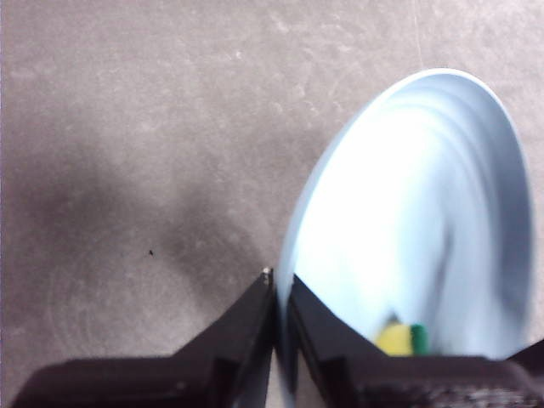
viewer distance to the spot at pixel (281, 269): 11.9 cm
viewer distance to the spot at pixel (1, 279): 24.0 cm
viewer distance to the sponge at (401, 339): 18.0 cm
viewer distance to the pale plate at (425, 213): 19.5 cm
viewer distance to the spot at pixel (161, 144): 31.9 cm
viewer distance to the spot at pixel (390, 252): 18.3 cm
